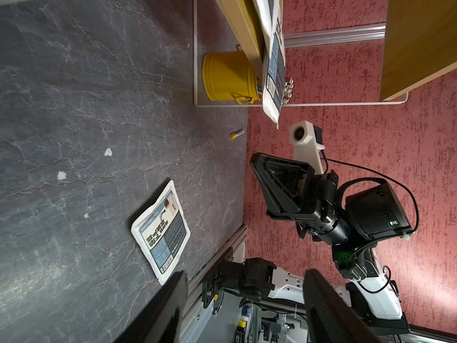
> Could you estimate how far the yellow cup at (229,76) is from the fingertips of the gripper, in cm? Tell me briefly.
The yellow cup at (229,76) is located 37.2 cm from the end effector's fingertips.
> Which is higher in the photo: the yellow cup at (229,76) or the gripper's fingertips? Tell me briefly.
The yellow cup at (229,76) is higher in the photo.
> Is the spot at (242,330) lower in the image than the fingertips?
Yes.
